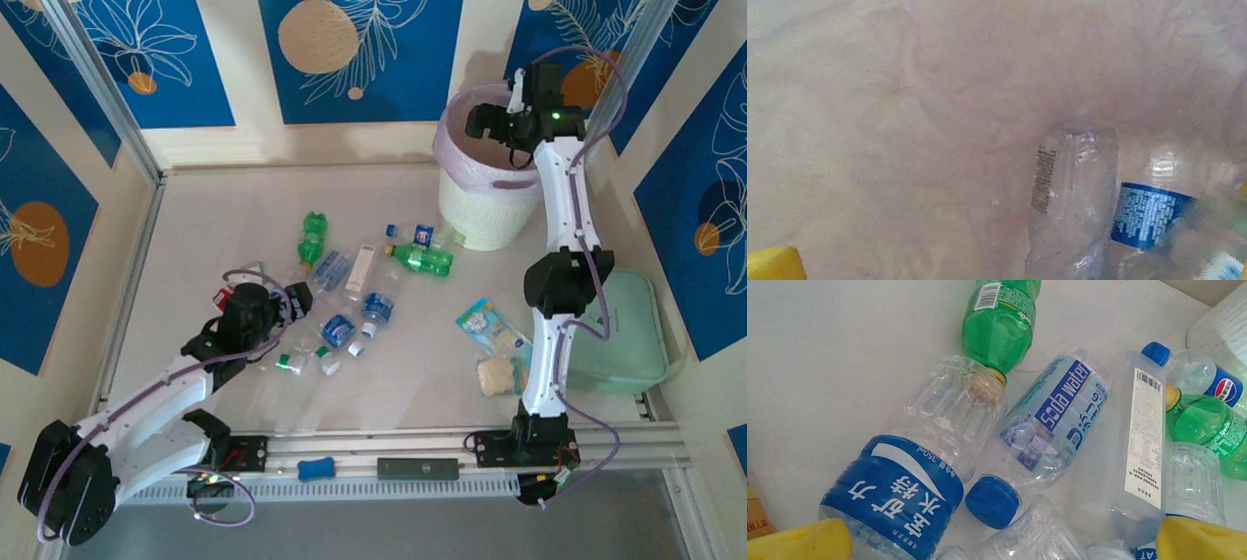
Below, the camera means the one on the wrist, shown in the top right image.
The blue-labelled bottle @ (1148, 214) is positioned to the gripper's right.
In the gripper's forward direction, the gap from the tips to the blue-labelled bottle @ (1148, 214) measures 15.4 cm.
